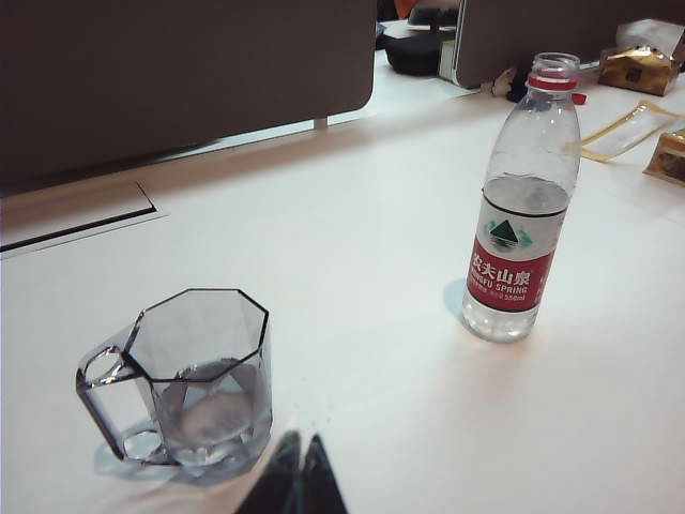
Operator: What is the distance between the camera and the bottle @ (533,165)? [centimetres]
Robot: 33.9 cm
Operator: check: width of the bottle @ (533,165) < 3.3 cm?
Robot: no
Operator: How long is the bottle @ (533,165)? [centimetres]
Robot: 23.1 cm
